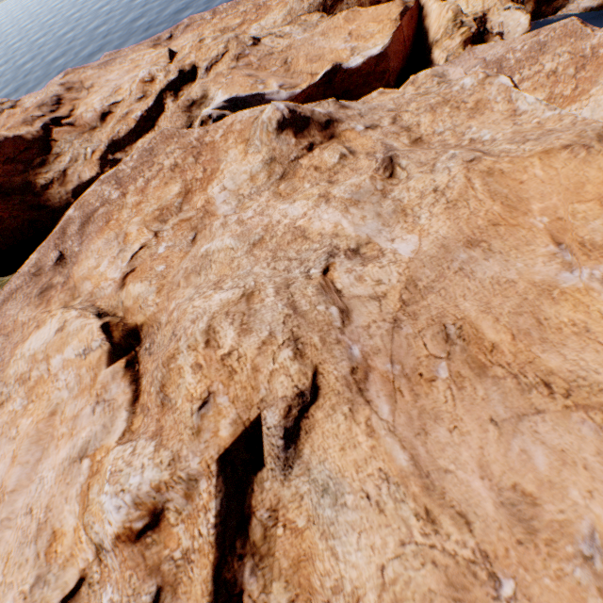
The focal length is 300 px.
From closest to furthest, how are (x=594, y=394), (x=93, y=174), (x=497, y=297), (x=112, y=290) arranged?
(x=594, y=394) → (x=497, y=297) → (x=112, y=290) → (x=93, y=174)

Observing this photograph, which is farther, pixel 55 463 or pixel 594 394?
pixel 55 463

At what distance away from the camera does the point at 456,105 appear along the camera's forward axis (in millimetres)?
20969

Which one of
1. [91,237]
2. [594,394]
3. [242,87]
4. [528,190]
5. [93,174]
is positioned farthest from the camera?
[93,174]

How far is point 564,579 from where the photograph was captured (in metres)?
7.48

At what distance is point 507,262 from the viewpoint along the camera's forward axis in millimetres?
12906

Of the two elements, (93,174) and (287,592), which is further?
(93,174)

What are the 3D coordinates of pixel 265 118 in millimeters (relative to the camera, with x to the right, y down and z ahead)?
(-2598, -13125, 21594)

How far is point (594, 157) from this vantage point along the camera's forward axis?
13.2 metres

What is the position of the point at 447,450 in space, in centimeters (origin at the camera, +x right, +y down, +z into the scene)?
(471, 484, 977)

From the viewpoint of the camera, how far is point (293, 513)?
430 inches

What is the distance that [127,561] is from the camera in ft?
34.5

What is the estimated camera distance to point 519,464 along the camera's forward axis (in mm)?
9367

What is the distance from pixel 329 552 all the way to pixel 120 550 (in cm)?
740

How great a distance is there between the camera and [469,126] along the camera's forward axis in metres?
19.1

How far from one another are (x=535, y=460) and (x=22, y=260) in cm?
3822

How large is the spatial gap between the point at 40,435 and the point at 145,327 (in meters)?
6.58

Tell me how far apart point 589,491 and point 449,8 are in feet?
141

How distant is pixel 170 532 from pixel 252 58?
42.9 metres

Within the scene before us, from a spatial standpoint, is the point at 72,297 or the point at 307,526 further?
the point at 72,297

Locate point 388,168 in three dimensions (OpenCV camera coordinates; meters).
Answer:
(5.31, -8.13, 18.38)

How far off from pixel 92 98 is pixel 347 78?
3239cm

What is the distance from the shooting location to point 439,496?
881cm
